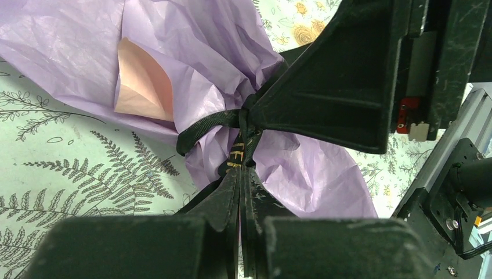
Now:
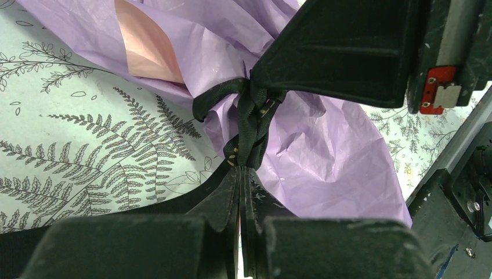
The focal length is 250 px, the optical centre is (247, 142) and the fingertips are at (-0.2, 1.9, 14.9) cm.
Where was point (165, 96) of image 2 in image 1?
[144, 134]
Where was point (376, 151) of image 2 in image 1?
[352, 179]
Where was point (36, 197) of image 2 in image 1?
[7, 249]
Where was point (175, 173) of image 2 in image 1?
[153, 212]
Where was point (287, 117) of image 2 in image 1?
[263, 151]
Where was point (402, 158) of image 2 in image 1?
[381, 180]
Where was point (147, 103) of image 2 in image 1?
[125, 144]
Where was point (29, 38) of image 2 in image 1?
[6, 87]
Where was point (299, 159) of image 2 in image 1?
[278, 191]
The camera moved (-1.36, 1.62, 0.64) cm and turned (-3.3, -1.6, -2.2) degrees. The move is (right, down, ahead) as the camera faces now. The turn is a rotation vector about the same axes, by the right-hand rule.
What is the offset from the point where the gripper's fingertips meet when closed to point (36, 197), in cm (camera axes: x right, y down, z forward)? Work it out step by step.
Match in image 1: (7, 249)
Lens distortion: small
Without the rotation = (7, 249) rotated by (3.3, 1.6, 2.2) degrees = (21, 221)
Parallax in y = 221 - 197 = 24 px
Pixels from centre = 221 - 142 = 79 px
Depth = (focal length * move down - pixels from centre * move ahead) / parallax = (250 * 1.62 - 79 * 0.64) / 24 = (405 - 50.56) / 24 = 354.44 / 24 = 14.8 cm
Right of the camera ≈ -12.7 cm
Down from the camera ≈ 3.3 cm
Offset = (right, down, depth) - fingertips = (-12.7, 3.3, 14.8) - (-0.2, 1.9, 14.9) = (-12.5, 1.4, -0.1) cm
Would closing now pinch that exact spot? no
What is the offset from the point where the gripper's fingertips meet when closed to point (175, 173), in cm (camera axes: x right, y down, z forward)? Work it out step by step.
Match in image 1: (153, 212)
Lens distortion: small
Without the rotation = (153, 212) rotated by (3.3, 1.6, 2.2) degrees = (160, 193)
Parallax in y = 193 - 173 = 20 px
Pixels from centre = 193 - 142 = 51 px
Depth = (focal length * move down - pixels from centre * move ahead) / parallax = (250 * 1.62 - 51 * 0.64) / 20 = (405 - 32.64) / 20 = 372.36 / 20 = 18.6 cm
Right of the camera = (x - centre x) * depth / focal length = (175 - 247) * 18.6 / 250 = -5.4 cm
Down from the camera = (y - centre y) * depth / focal length = (173 - 142) * 18.6 / 250 = 2.3 cm
Offset = (right, down, depth) - fingertips = (-5.4, 2.3, 18.6) - (-0.2, 1.9, 14.9) = (-5.2, 0.4, 3.7) cm
Would closing now pinch that exact spot? no
